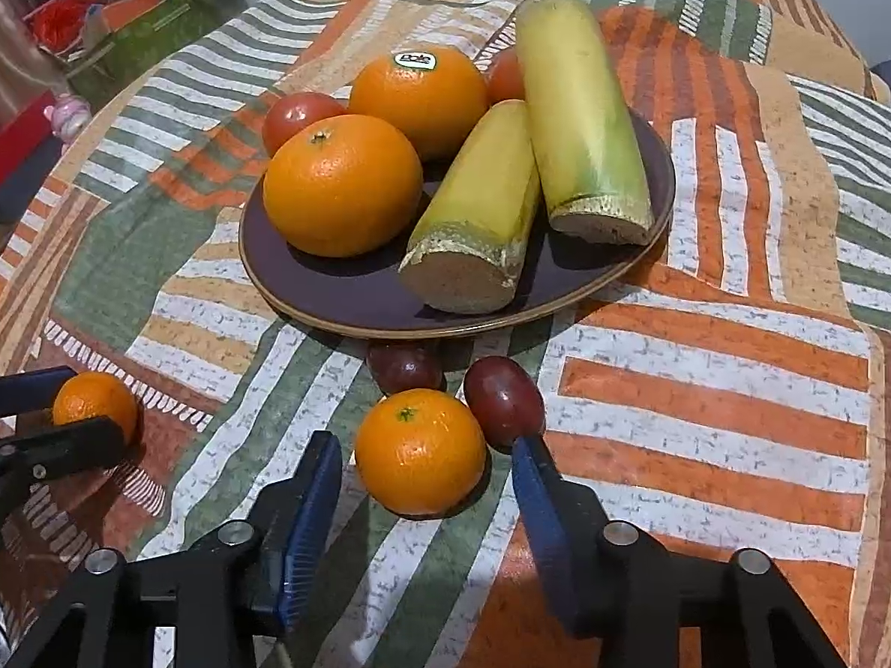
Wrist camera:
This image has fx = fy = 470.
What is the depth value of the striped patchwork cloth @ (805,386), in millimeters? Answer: roughly 112 millimeters
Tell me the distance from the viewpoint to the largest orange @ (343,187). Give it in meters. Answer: roughly 0.155 meters
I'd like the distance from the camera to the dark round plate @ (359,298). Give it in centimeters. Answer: roughly 16.1 centimeters
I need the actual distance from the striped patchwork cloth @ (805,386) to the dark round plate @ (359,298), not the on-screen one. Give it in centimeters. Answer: roughly 15.7 centimeters
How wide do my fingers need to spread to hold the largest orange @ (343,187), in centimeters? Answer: roughly 6.0 centimeters
